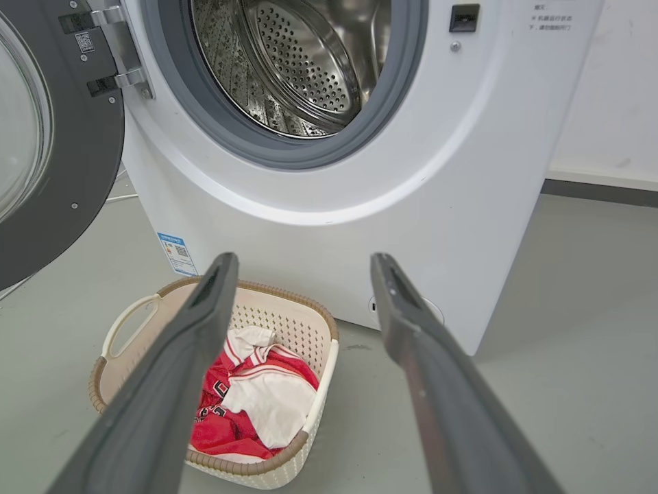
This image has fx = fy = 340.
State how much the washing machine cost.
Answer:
The photo can't show what the washing machine cost, so I can't tell.
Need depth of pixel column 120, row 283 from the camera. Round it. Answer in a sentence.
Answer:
It's 76 cm away.
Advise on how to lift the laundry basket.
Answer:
Grip it securely by its handles and keep it level so the clothes don't fall out.
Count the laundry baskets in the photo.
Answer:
One basket
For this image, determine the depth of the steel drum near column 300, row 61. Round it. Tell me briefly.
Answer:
About 74 cm from the camera.
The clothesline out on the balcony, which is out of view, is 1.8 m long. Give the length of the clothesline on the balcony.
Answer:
1.8 m
